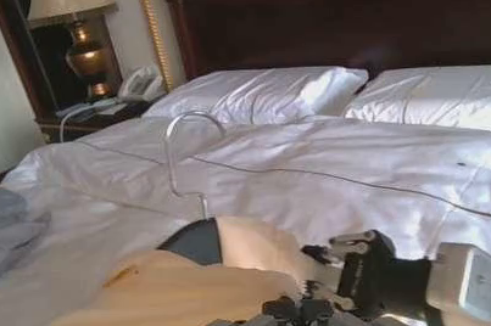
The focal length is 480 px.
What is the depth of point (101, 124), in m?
2.097
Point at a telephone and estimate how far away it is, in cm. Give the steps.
Position in the image: (145, 85)
Opposite edges: (118, 92), (163, 79)
Size in the image = sqrt((163 - 118)**2 + (92 - 79)**2) = 47 px
Real size ~ 22.2 cm
Distance from the camera = focal length * real size / size in the image = 480 * 22.2 / 47 = 226.7 cm
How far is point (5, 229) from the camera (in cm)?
104.4
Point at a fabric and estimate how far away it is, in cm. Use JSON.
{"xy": [274, 95], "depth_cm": 166.7}
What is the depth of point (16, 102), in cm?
341.8
